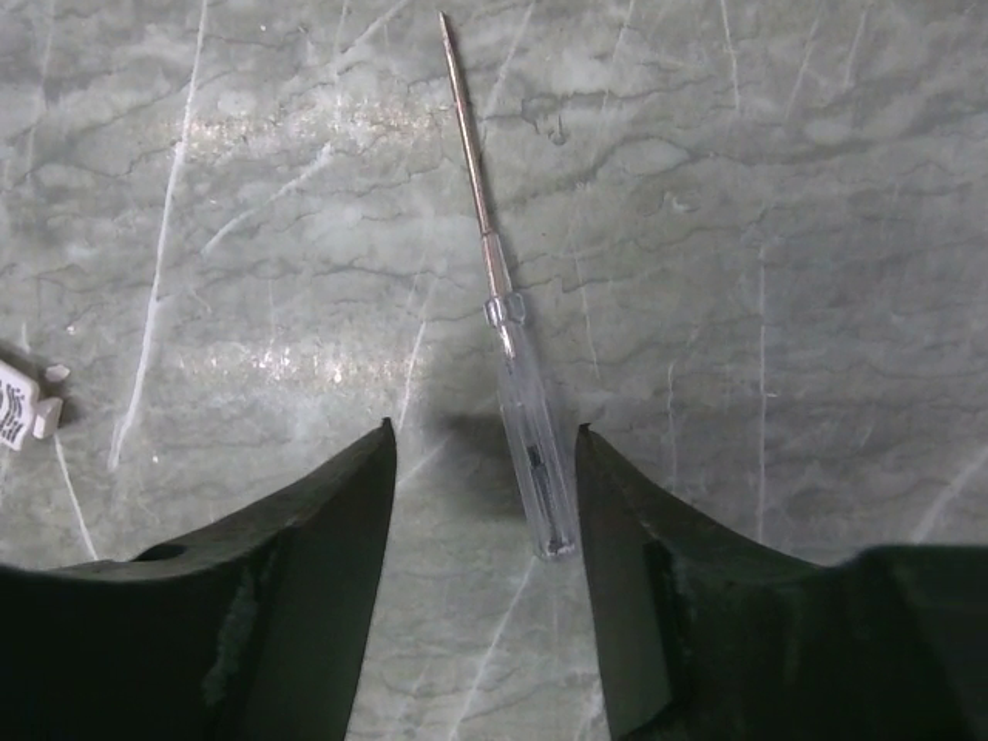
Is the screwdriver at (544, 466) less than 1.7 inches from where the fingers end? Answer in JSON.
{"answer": true}

